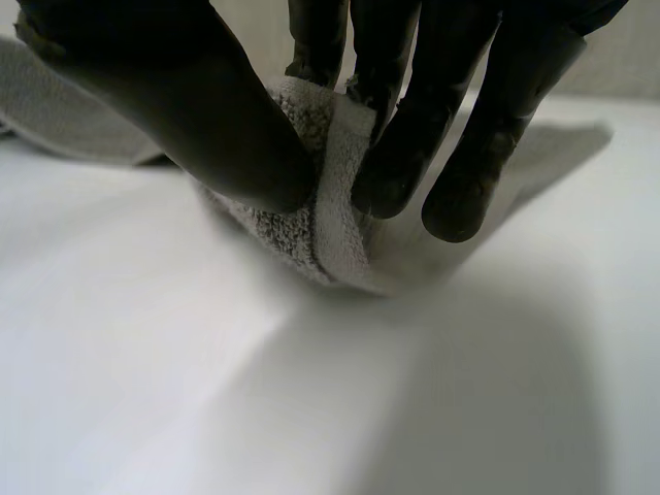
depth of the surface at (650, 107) The camera is 50.6 cm from the surface at (650, 107).
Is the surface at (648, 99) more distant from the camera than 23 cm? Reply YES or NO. YES
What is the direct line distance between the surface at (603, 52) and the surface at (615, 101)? Around 6.7 cm, point to point.
